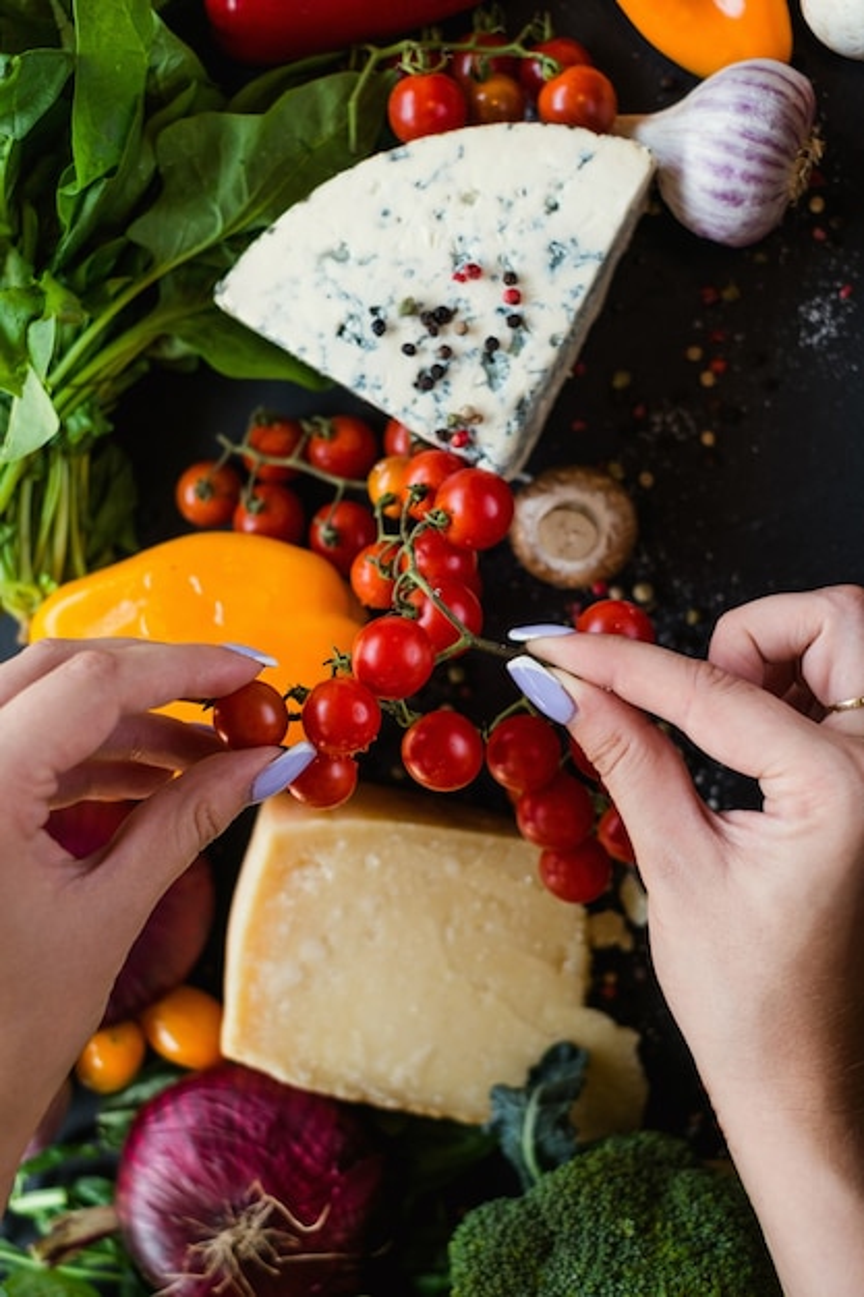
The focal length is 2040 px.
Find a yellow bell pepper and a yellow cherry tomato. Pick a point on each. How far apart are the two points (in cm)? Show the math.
Yellow bell pepper: pixel (216, 606), depth ≈ 65.3 cm
Yellow cherry tomato: pixel (185, 1026), depth ≈ 68.3 cm
Offset across the image ≈ 14.1 cm
Depth offset = 68.3 - 65.3 = 3.0 cm
Straight-line distance = √(offset across the image² + depth offset²) = √(14.1² + 3.0²) = 14.4 cm
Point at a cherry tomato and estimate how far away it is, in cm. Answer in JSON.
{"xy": [392, 657], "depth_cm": 56.5}
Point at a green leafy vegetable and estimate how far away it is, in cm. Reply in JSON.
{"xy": [541, 1113], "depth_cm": 65.3}
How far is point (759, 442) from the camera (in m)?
0.674
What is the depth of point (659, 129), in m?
0.651
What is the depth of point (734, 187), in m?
0.641
